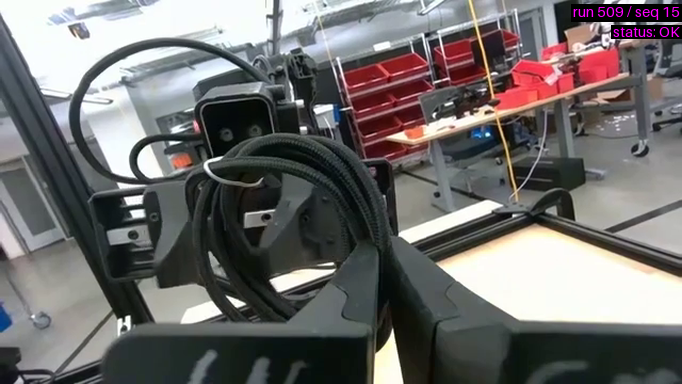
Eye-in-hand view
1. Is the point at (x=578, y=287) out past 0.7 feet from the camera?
Yep
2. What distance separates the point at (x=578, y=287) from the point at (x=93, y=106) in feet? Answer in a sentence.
A straight line from the point at (x=578, y=287) to the point at (x=93, y=106) would be 16.1 feet long.
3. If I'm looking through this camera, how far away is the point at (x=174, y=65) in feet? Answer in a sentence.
The point at (x=174, y=65) appears at a camera distance of 13.4 feet.
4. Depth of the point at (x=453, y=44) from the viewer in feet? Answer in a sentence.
The range from the camera to the point at (x=453, y=44) is 12.2 feet.
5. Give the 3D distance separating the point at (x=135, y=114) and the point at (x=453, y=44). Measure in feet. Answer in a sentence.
Between the point at (x=135, y=114) and the point at (x=453, y=44), the distance is 12.4 feet.
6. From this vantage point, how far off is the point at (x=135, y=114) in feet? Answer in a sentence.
Seen from the camera, the point at (x=135, y=114) lies at a depth of 13.5 feet.
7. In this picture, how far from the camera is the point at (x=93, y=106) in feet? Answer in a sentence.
The point at (x=93, y=106) has a depth from the camera of 13.1 feet.
